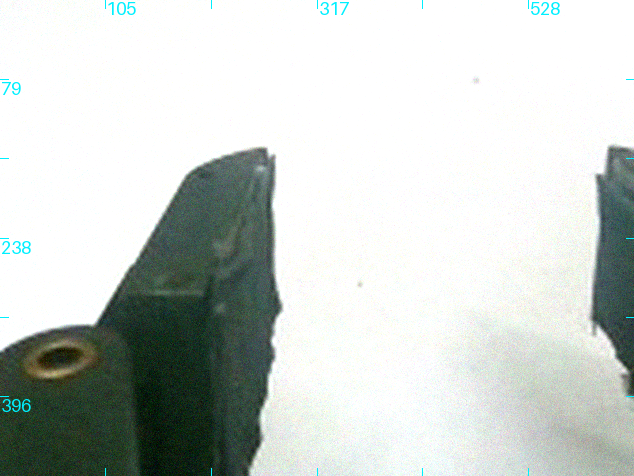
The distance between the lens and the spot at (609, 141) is 15.0 centimetres.
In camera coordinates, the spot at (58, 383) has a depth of 6.5 centimetres.
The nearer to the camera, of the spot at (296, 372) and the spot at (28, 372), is the spot at (28, 372).
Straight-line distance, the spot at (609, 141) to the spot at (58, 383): 11.7 centimetres.
